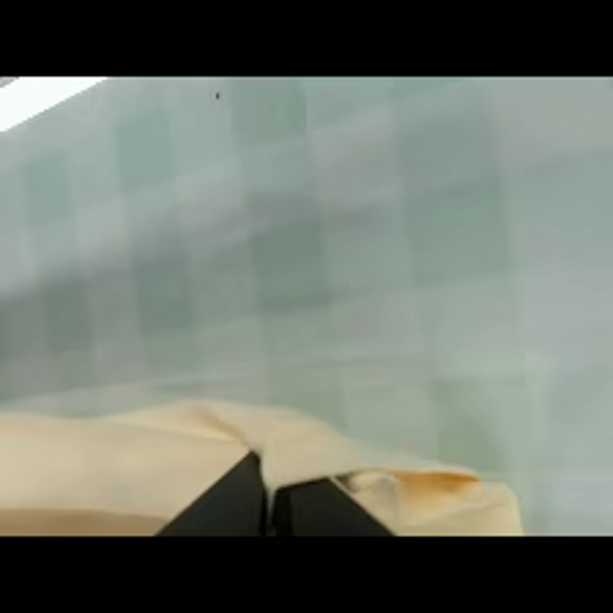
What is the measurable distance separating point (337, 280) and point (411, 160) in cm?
6.1

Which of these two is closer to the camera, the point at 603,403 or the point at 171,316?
the point at 603,403

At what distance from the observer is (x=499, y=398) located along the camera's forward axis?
255 mm

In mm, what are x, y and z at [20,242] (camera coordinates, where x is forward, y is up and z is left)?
(400, 63, 156)

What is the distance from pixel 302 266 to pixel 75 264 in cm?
15.5

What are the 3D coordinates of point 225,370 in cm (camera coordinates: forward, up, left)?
(32.5, -1.6, 2.1)

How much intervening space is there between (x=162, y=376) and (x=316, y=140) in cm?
15.0

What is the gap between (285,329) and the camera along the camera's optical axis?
0.30 m

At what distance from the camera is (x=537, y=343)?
245 mm

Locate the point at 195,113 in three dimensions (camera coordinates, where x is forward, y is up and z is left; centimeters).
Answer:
(32.4, 11.7, 3.6)

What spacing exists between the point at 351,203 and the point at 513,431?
11.9 cm

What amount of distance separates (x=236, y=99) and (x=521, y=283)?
6.38 inches

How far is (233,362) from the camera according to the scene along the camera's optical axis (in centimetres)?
32.3

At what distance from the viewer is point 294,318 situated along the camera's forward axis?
30.2 cm

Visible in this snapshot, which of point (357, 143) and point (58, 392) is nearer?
point (357, 143)

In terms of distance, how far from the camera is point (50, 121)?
0.38 metres

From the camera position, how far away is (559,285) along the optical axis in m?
0.24

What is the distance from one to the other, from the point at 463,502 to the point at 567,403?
5.8 centimetres

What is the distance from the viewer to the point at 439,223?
0.26 metres

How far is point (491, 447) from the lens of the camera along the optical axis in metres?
0.26

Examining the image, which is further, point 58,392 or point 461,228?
point 58,392
